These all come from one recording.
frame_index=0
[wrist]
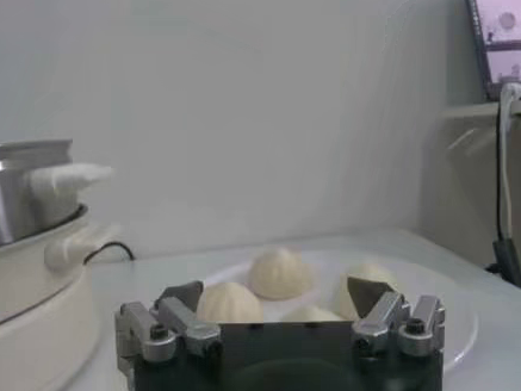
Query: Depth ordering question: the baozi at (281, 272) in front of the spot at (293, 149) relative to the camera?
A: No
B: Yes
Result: B
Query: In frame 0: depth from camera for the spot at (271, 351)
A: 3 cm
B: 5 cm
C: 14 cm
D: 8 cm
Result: C
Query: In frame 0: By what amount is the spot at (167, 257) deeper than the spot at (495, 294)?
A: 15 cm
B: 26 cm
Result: B
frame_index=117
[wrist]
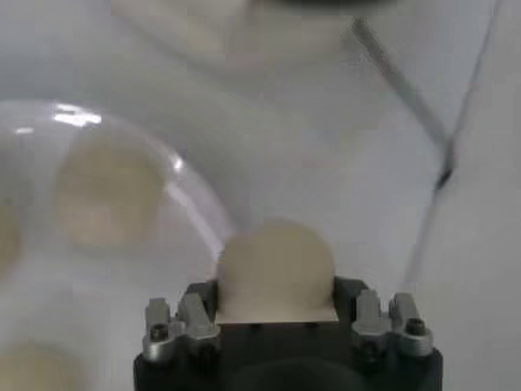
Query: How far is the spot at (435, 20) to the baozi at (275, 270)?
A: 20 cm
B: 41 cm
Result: B
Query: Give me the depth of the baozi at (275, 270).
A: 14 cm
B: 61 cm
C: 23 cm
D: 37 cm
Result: C
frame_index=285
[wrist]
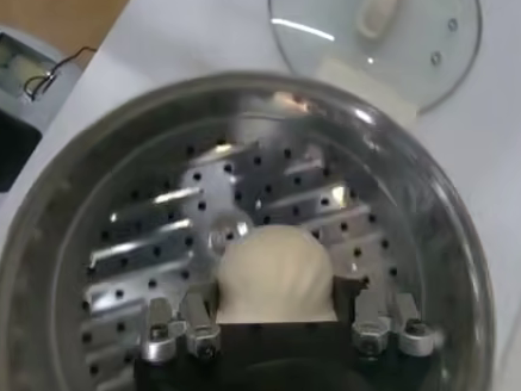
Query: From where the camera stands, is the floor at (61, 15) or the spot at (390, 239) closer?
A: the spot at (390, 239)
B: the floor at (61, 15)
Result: A
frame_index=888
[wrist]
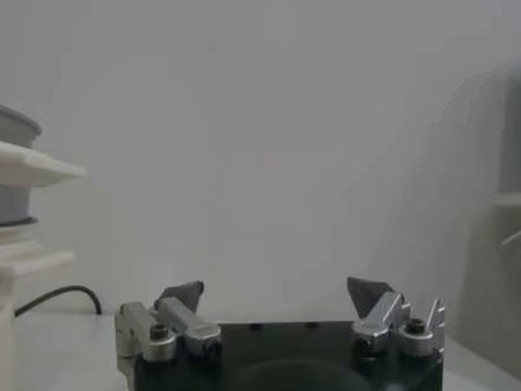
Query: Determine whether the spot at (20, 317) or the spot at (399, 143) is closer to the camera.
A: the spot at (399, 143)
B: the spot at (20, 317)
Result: B
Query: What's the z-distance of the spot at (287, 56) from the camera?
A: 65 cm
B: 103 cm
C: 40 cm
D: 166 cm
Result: A
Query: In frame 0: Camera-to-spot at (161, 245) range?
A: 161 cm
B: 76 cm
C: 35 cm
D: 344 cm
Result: B
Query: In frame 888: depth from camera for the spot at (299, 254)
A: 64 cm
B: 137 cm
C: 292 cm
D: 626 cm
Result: A
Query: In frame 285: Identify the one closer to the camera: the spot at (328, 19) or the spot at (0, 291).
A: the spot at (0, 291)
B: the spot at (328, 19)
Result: A
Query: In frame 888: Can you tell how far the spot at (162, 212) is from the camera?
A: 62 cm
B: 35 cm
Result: A
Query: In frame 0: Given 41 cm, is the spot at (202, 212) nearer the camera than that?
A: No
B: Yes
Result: A
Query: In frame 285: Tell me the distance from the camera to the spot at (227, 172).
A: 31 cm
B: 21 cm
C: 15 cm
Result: A
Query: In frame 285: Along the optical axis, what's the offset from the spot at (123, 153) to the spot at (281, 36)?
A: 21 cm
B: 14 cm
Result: A
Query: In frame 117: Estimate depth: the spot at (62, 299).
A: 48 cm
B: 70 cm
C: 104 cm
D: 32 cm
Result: D
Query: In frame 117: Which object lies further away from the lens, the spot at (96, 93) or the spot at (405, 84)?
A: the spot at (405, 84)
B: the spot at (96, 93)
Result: A
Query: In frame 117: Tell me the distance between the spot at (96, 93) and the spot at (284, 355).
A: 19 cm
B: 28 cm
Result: B
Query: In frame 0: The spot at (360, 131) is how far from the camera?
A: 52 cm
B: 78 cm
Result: B
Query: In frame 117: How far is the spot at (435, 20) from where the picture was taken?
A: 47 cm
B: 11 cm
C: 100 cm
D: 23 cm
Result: A
